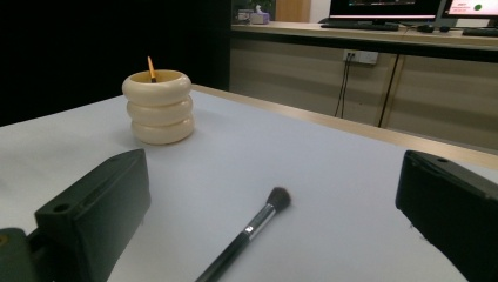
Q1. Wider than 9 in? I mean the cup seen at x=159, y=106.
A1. no

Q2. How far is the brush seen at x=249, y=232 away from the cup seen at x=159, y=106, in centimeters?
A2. 23.0 cm

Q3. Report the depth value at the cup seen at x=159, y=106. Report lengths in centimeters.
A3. Approximately 37.2 cm.

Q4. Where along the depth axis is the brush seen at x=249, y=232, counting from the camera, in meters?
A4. I'd say 0.241 m.

